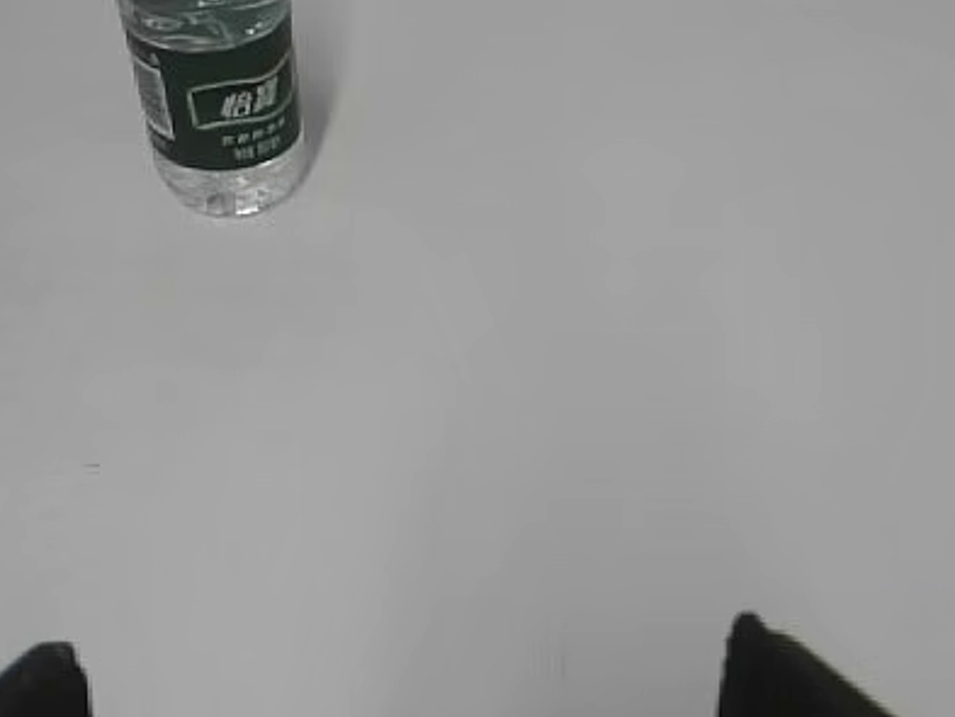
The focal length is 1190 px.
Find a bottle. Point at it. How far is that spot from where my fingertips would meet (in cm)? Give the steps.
Where the fingertips would meet: pixel (404, 706), depth: about 12.1 cm
Bottle: pixel (210, 61), depth: about 41.7 cm
Forward = object depth - fingertip depth = 41.7 - 12.1 = 29.6 cm
Right of the fingertips: about -7.1 cm
Down from the fingertips: about -16.3 cm
Total distance = sqrt(forward^2 + right^2 + down^2) = sqrt(29.6^2 + (-7.1)^2 + (-16.3)^2) = 34.5 cm
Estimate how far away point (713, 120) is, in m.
0.516
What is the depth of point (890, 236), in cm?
47.5
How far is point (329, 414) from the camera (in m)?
0.421
